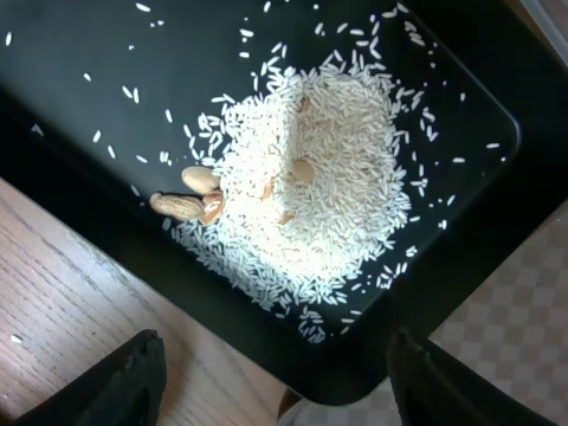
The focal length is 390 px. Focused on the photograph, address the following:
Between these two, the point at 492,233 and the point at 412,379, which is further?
the point at 492,233

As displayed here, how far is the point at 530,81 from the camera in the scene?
0.582 ft

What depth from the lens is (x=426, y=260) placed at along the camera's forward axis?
0.216 meters

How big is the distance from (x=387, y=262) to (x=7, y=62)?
0.723 ft

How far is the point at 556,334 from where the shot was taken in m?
0.237

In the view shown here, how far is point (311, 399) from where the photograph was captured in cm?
18.8

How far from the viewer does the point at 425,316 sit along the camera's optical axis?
196 millimetres

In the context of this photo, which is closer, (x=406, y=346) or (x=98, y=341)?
(x=406, y=346)

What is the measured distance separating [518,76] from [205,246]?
6.87 inches

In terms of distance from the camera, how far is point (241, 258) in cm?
21.0

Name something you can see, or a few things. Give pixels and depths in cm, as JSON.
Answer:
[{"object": "black tray", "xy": [47, 71], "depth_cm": 18.3}]

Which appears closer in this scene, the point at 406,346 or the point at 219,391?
the point at 406,346

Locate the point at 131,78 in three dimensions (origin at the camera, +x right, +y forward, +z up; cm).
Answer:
(-7.5, 18.6, 6.6)

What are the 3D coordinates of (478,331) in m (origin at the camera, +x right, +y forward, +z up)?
(0.117, 0.232, -0.072)

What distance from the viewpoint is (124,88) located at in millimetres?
187

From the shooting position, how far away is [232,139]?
195 mm

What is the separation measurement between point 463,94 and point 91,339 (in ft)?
0.810

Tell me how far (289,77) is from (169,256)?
4.30 inches
